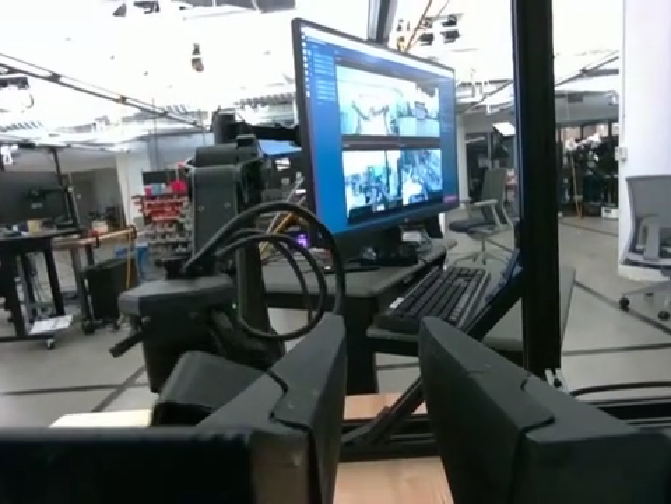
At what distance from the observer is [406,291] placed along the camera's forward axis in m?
1.01

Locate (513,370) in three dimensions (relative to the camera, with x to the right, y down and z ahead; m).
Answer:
(0.030, 0.020, 0.076)

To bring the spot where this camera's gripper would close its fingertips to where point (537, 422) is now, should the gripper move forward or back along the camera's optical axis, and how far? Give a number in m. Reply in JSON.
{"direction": "back", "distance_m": 0.050}

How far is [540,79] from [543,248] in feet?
0.63

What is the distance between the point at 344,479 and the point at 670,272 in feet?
12.72

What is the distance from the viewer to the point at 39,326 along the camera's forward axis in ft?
12.90

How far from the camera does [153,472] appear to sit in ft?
0.12

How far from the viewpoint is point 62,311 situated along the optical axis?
4157mm

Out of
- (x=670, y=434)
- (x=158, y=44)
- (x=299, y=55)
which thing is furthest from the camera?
(x=158, y=44)

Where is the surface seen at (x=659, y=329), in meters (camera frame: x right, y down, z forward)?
(2.230, 0.535, 3.052)

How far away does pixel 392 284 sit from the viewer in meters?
0.95

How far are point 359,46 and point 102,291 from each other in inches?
157.02

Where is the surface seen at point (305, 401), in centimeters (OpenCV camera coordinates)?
(-0.4, 2.1, 6.5)

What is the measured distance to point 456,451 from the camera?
0.265 ft

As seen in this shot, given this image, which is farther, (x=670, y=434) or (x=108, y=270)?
(x=108, y=270)

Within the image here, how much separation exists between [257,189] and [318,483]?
1.388 ft

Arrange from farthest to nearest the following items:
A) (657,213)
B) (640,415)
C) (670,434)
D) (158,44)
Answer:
(158,44) → (657,213) → (640,415) → (670,434)

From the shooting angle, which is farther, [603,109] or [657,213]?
[603,109]

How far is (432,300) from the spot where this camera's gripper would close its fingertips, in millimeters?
849

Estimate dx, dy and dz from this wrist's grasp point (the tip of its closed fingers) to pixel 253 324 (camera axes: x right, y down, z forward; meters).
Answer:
(-0.108, 0.065, 0.425)

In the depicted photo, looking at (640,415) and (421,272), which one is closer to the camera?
(640,415)

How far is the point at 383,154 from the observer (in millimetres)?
1069

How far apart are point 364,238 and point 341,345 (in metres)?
1.03

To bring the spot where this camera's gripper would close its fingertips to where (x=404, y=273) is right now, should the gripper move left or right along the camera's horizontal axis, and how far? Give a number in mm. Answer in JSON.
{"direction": "right", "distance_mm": 145}

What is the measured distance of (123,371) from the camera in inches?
122.58

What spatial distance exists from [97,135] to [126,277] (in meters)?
1.91

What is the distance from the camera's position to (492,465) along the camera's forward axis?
66 mm
